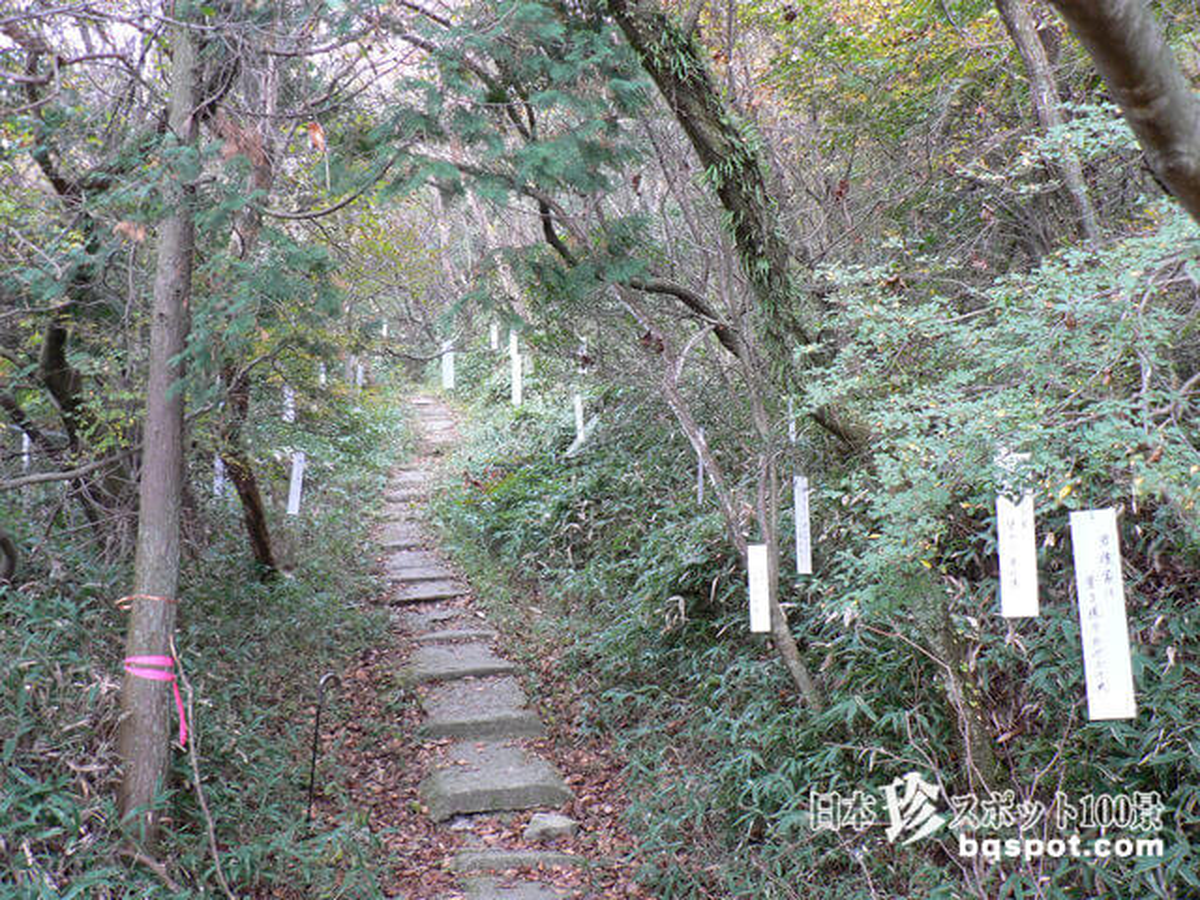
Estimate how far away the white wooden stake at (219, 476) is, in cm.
607.2
